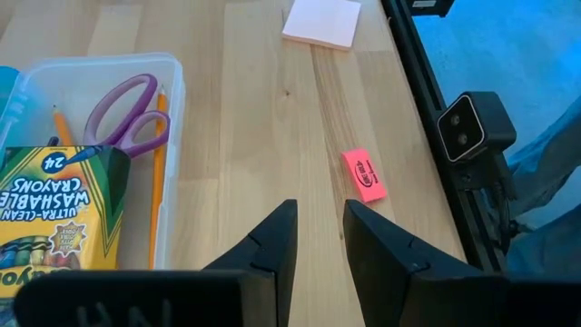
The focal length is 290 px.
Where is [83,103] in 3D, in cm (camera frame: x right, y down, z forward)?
(-19.5, -5.9, 27.2)

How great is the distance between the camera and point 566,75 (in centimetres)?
130.4

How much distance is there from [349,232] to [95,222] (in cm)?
17.0

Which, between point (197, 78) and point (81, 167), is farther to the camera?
point (197, 78)

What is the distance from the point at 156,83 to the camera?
26.5 cm

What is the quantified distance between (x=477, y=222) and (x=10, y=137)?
37.1 centimetres

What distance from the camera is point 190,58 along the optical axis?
0.305 metres

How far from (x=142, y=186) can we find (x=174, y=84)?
0.089 metres

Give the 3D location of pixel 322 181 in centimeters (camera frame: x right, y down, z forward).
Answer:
(2.5, 1.3, 24.7)

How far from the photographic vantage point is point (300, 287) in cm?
20.9

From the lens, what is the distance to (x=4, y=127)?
0.222 metres

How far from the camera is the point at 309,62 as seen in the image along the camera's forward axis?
0.307m

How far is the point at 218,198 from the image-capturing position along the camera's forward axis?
23.8 cm

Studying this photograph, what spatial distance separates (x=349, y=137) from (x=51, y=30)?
344 millimetres

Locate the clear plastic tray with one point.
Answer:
(173, 118)

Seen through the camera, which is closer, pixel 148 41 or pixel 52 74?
pixel 52 74

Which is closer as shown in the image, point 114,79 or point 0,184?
point 0,184

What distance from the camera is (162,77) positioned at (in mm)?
265
